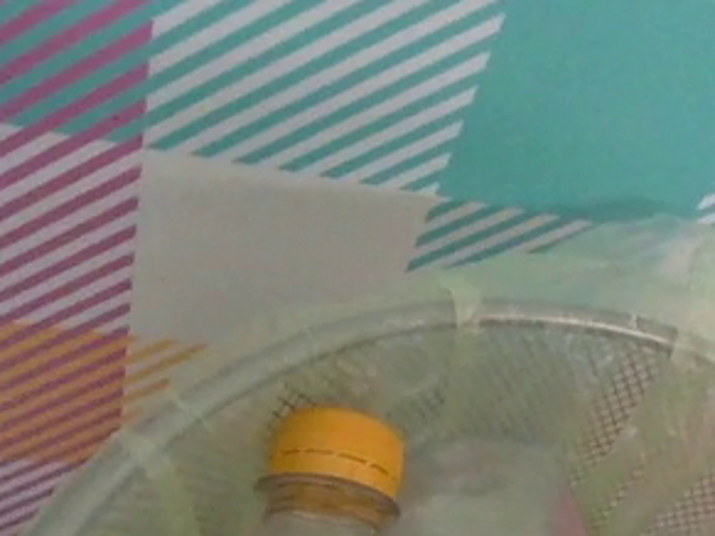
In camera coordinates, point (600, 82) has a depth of 27.4 centimeters.
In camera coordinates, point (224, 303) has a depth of 34.1 centimeters.
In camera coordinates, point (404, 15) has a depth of 25.9 centimeters.
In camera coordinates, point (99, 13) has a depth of 25.8 centimeters.
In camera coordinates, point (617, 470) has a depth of 26.9 centimeters.
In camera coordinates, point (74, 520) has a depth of 18.1 centimeters.
